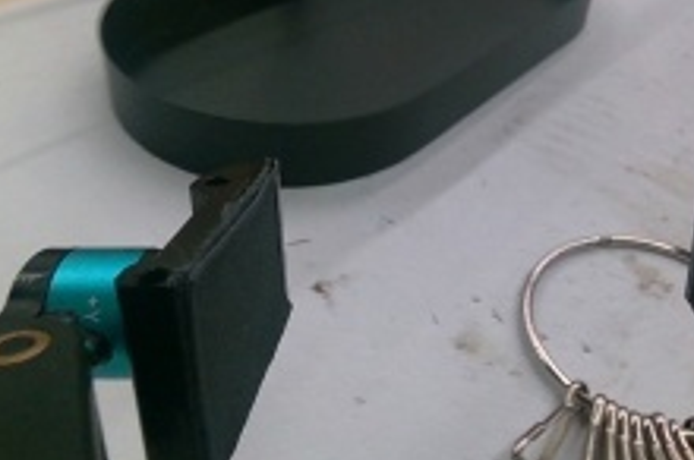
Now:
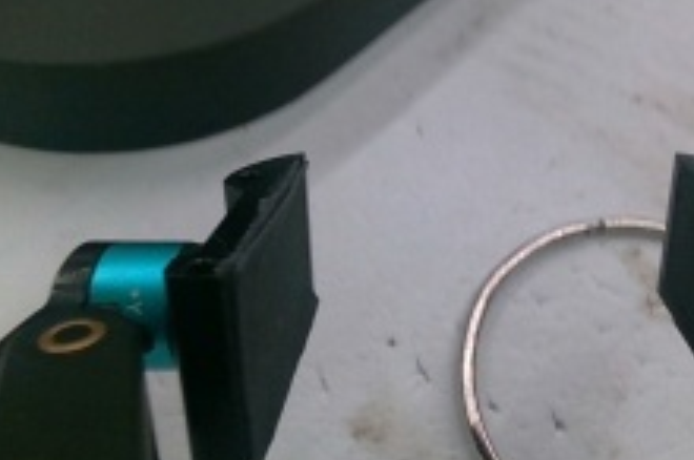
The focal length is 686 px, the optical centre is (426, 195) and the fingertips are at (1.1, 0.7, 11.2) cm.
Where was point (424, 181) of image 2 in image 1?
[488, 211]
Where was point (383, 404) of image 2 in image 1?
[474, 332]
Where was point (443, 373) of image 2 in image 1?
[510, 317]
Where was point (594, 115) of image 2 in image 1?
[600, 177]
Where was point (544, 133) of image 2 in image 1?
[566, 187]
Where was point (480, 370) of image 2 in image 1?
[534, 317]
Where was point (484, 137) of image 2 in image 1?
[526, 187]
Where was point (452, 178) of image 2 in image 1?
[507, 210]
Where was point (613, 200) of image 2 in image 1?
[615, 226]
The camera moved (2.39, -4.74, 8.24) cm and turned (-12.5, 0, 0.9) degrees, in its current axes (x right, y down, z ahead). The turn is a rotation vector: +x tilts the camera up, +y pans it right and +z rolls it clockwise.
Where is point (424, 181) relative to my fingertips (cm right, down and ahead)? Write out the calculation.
Same point in image 1: (488, 211)
Lens distortion: small
Without the rotation = (488, 211) rotated by (12.5, 0, -0.9) degrees = (488, 59)
Parallax in y = 59 − 181 = -122 px
Pixels from centre = 59 − 195 = -136 px
Depth = (focal length × move down − pixels from centre × move ahead) / parallax = (686 × (-4.74) − (-136) × 8.24) / (-122) = (-3251.64 − (-1120.64)) / (-122) = -2131 / (-122) = 17.5 cm
Right of the camera = (x − centre x) × depth / focal length = (424 − 426) × 17.5 / 686 = -0.1 cm
Down from the camera = (y − centre y) × depth / focal length = (181 − 195) × 17.5 / 686 = -0.4 cm
Offset = (right, down, depth) − fingertips = (-0.1, -0.4, 17.5) − (1.1, 0.7, 11.2) = (-1.2, -1.1, 6.3) cm
If I closed now, would that point be between the fingertips? no
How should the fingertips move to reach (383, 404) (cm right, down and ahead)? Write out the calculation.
Same point in image 1: (474, 332)
Lens distortion: small
Without the rotation = (474, 332) rotated by (12.5, 0, -0.9) degrees = (474, 180)
Parallax in y = 180 − 404 = -224 px
Pixels from centre = 180 − 195 = -15 px
Depth = (focal length × move down − pixels from centre × move ahead) / parallax = (686 × (-4.74) − (-15) × 8.24) / (-224) = (-3251.64 − (-123.6)) / (-224) = -3128.04 / (-224) = 14.0 cm
Right of the camera = (x − centre x) × depth / focal length = (383 − 426) × 14.0 / 686 = -0.9 cm
Down from the camera = (y − centre y) × depth / focal length = (404 − 195) × 14.0 / 686 = 4.3 cm
Offset = (right, down, depth) − fingertips = (-0.9, 4.3, 14.0) − (1.1, 0.7, 11.2) = (-2.0, 3.6, 2.8) cm
If I closed now, would that point be between the fingertips? no
